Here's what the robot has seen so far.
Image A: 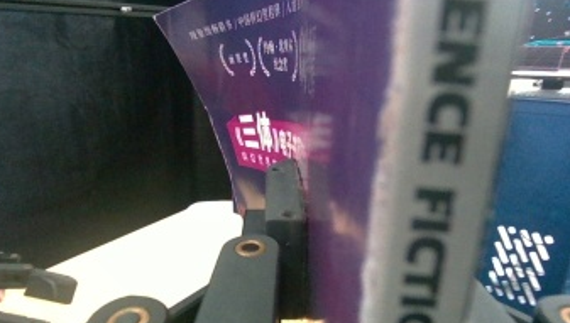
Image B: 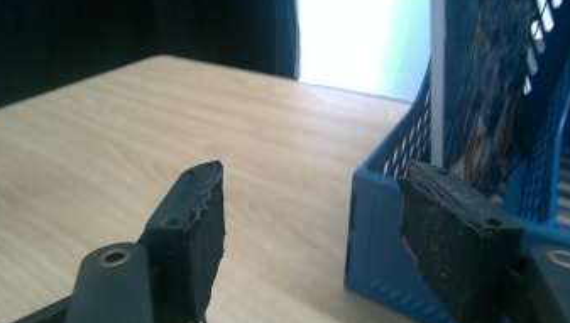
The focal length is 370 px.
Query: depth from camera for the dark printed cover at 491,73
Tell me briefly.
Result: Somewhere near 250 millimetres.
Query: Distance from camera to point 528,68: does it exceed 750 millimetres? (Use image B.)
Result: Nope.
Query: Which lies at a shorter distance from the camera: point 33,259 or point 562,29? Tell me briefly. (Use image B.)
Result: Point 33,259, it seems.
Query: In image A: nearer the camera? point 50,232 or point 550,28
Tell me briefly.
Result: Point 50,232 is nearer.
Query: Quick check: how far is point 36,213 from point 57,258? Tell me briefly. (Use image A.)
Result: Approximately 169 millimetres.
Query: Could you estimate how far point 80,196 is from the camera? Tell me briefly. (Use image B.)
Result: Point 80,196 sits about 320 millimetres away.
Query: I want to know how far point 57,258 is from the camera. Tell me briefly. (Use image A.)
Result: Looks like 1208 millimetres.
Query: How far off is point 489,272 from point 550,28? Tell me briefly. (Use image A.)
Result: roughly 1539 millimetres
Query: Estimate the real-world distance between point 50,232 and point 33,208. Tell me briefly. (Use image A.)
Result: Just about 98 millimetres.
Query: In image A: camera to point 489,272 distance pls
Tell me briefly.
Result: It's 404 millimetres away.
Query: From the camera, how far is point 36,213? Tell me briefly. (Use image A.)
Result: The depth is 1147 millimetres.
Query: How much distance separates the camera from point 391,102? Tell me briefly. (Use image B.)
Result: I'd estimate 473 millimetres.
